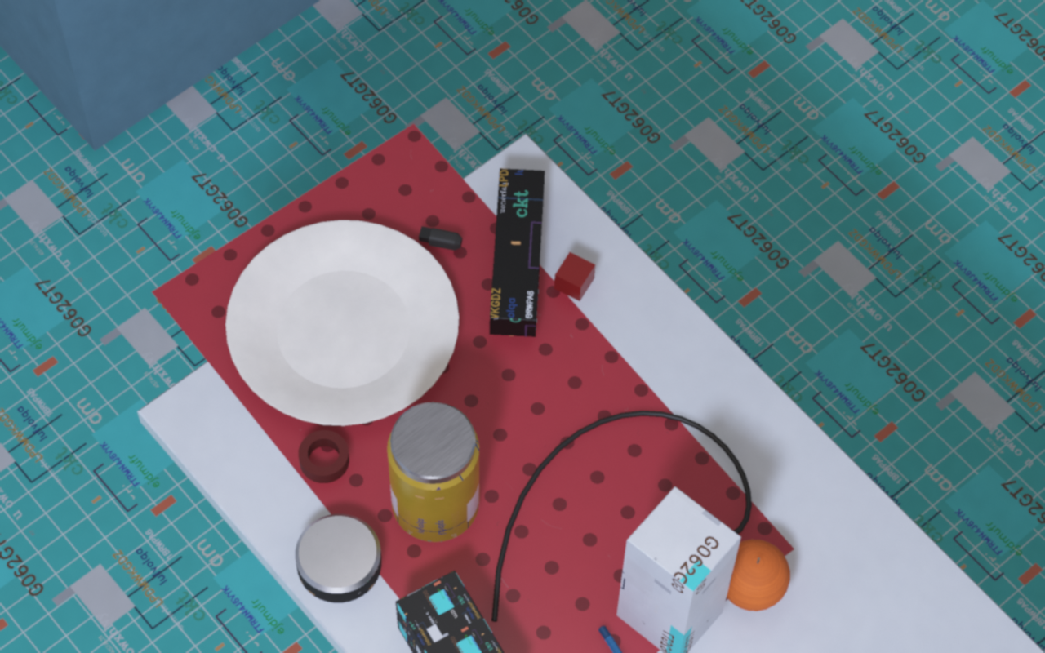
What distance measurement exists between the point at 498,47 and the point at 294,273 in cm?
127.4

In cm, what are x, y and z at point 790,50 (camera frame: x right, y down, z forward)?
(42.0, -43.3, 375.8)

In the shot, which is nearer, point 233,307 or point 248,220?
point 233,307

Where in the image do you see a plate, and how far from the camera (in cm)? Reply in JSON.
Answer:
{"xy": [342, 322], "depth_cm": 253.2}

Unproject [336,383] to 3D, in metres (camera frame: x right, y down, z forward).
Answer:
(-0.193, 0.059, 2.498)

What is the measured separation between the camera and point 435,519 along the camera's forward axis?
2.364 meters

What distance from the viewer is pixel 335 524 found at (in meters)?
2.390

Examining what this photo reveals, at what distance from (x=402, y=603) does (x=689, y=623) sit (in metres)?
0.276

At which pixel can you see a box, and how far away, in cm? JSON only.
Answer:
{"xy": [677, 573], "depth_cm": 220.0}

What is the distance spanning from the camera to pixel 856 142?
12.073 ft

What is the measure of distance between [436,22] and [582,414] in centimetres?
141.7

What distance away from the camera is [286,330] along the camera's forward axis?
2527 mm

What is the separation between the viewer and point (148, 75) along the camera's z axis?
3.602 m

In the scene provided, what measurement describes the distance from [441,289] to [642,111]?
123.2 centimetres

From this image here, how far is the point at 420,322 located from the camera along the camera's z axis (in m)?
2.529

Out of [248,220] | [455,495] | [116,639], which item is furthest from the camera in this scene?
[248,220]

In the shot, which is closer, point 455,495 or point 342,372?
point 455,495

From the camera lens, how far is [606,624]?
2383 mm

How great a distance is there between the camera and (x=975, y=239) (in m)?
3.603
